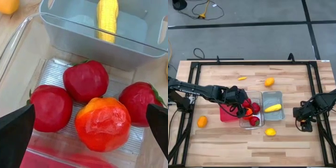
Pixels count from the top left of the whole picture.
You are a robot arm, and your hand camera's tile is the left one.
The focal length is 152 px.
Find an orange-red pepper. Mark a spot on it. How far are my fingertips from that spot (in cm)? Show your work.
Where the fingertips would meet: at (91, 112), depth ≈ 11.0 cm
Orange-red pepper: at (103, 123), depth ≈ 18.3 cm
Forward = object depth - fingertip depth = 18.3 - 11.0 = 7.3 cm
Right of the fingertips ≈ 2.2 cm
Down from the fingertips ≈ 2.7 cm
Straight-line distance = √(forward² + right² + down²) = √(7.3² + 2.2² + 2.7²) = 8.1 cm
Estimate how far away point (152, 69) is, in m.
0.291
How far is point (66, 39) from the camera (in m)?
0.237
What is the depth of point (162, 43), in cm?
23.4
